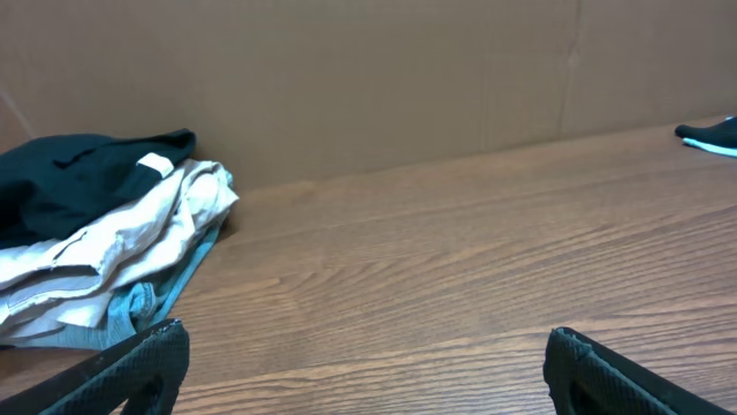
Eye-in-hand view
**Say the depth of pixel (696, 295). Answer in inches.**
12

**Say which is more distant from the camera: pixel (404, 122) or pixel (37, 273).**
pixel (404, 122)

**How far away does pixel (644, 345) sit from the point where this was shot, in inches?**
11

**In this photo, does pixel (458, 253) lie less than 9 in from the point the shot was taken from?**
no

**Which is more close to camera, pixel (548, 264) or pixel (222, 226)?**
pixel (548, 264)

